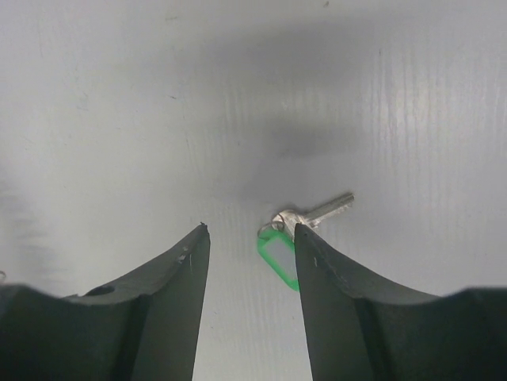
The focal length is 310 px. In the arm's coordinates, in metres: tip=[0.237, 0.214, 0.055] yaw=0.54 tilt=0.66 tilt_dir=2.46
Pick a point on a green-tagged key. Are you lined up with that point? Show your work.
Green-tagged key: pixel (275, 241)
Where the gripper would land if lowered vertically: (271, 203)
Error right in the picture ≈ 0.003 m
Error up in the picture ≈ -0.025 m
Picture right, in the arm's axes = (cos(yaw), sin(yaw)) = (cos(0.54), sin(0.54)) = (0.858, 0.514)
Picture up, in the arm's axes = (-sin(yaw), cos(yaw)) = (-0.514, 0.858)
Move = error right * picture right + error up * picture up = 0.003 * (0.858, 0.514) + (-0.025) * (-0.514, 0.858) = (0.015, -0.020) m
Target = tip + move = (0.237, 0.214) + (0.015, -0.020) = (0.252, 0.194) m
Distance to move = sqrt(0.015^2 + (-0.020)^2) = 0.025 m
Lined up (within 0.02 m)? 0.025 >= 0.02, so no
